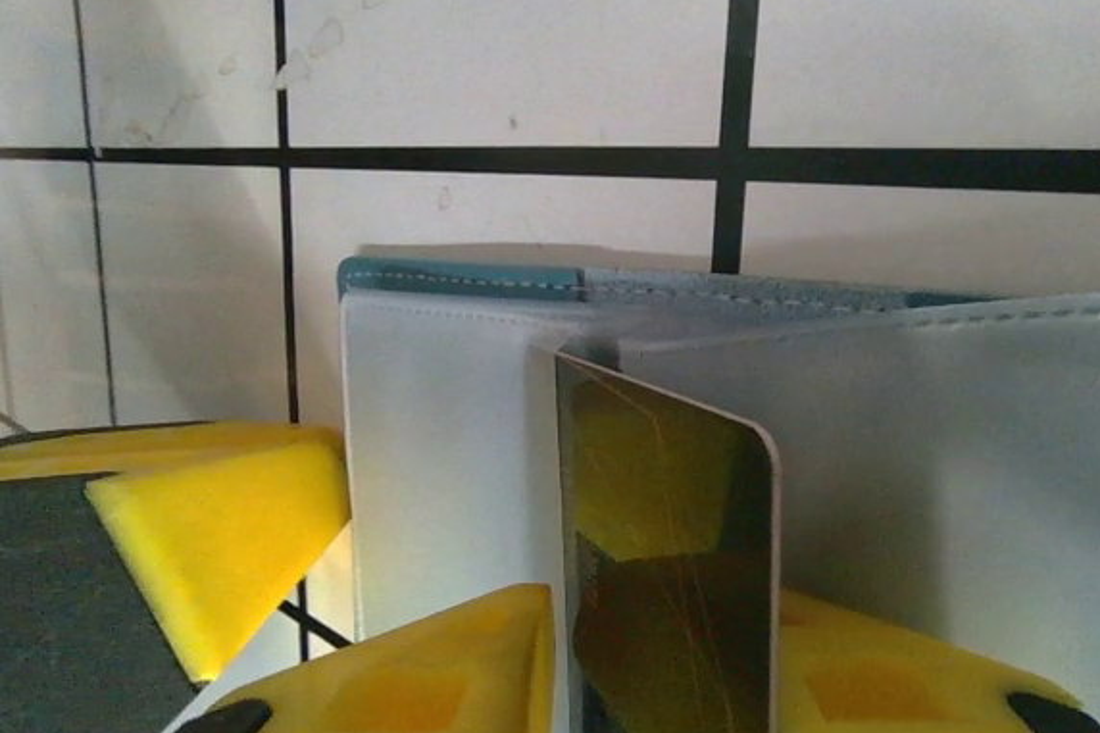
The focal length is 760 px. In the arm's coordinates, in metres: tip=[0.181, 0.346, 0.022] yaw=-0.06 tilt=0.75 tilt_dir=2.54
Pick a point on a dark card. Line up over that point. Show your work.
Dark card: pixel (672, 547)
Where the gripper would land: (631, 623)
Error right in the picture ≈ 0.013 m
Error up in the picture ≈ 0.016 m
Picture right, in the arm's axes = (cos(yaw), sin(yaw)) = (cos(-0.06), sin(-0.06)) = (0.998, -0.060)
Picture up, in the arm's axes = (-sin(yaw), cos(yaw)) = (0.060, 0.998)
Move = error right × picture right + error up × picture up = 0.013 × (0.998, -0.060) + 0.016 × (0.060, 0.998) = (0.014, 0.015) m
Target = tip + move = (0.181, 0.346) + (0.014, 0.015) = (0.195, 0.361) m
Length of the move = √(0.014² + 0.015²) = 0.021 m
Lined up already (within 0.02 m)? 0.021 ≥ 0.02, so no
